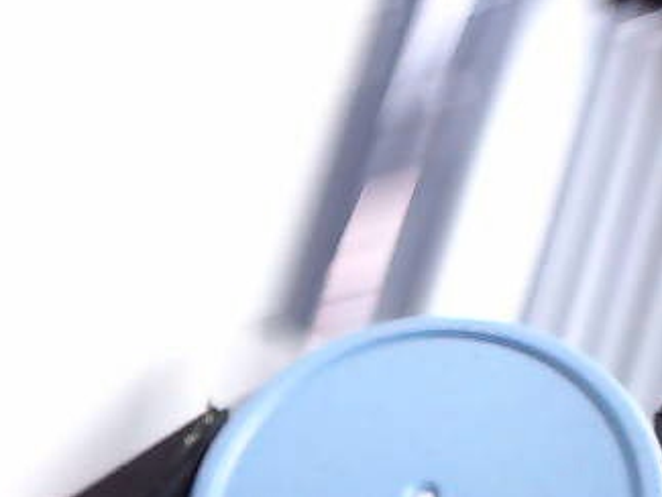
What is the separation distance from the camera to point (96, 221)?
1.136 meters

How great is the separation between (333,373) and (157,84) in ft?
3.604

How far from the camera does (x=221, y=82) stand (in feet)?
4.264

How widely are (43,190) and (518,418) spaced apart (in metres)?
1.000

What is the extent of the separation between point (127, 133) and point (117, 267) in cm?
16.9

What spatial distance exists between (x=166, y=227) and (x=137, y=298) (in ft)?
0.330

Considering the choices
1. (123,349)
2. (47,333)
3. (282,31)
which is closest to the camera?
(47,333)

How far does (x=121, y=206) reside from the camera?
1168 millimetres

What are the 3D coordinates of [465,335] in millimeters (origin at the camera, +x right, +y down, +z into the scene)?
(18, 11, 120)

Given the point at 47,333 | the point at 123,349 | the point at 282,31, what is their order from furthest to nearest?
the point at 282,31
the point at 123,349
the point at 47,333

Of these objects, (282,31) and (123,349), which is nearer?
(123,349)

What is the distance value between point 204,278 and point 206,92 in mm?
270

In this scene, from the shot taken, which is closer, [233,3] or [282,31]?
[233,3]

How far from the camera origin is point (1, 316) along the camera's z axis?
3.430 feet

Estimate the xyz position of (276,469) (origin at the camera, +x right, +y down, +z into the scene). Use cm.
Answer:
(-0.6, 2.6, 11.1)

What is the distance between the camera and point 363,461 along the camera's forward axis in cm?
11.0

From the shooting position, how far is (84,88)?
1067mm

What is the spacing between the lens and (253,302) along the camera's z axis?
1508 mm

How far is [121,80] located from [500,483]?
1.067 metres

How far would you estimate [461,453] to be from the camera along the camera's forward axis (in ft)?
0.355

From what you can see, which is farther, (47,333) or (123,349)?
(123,349)

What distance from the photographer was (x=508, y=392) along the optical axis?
0.371ft

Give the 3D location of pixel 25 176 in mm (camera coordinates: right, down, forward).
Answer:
(-318, -76, 1021)
